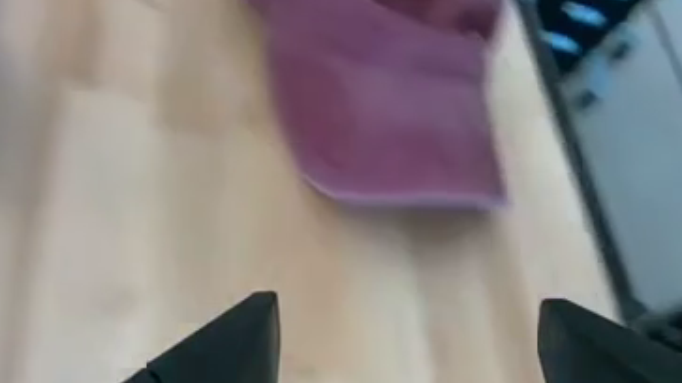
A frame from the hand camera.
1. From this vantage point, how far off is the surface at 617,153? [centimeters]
Approximately 138.9 cm.
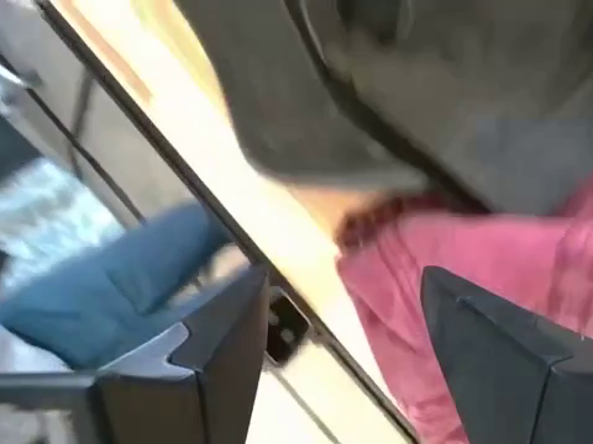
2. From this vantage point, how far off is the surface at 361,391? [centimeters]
Approximately 32.4 cm.
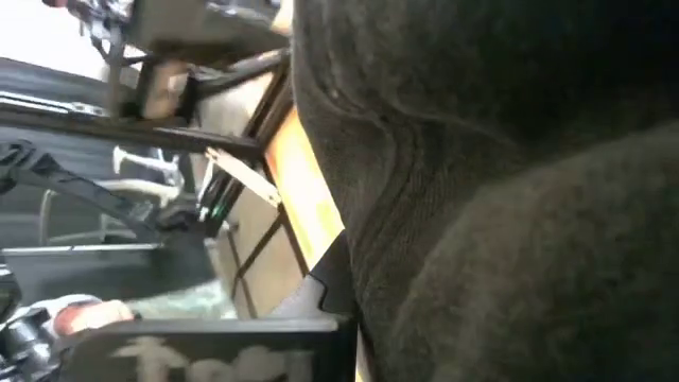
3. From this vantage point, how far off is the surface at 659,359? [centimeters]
Approximately 3.6 cm.
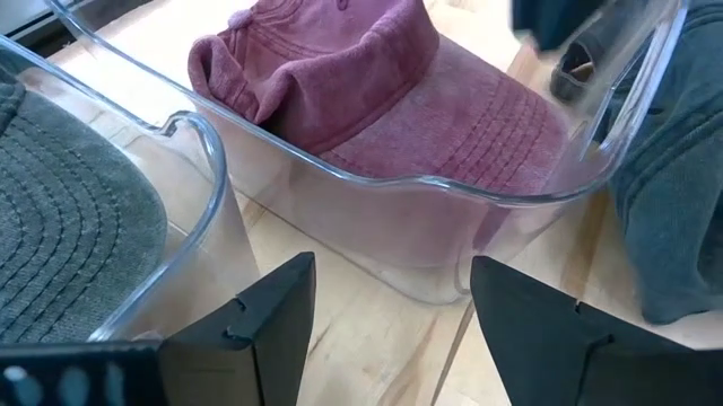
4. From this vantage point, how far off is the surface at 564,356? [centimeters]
Approximately 6.7 cm.
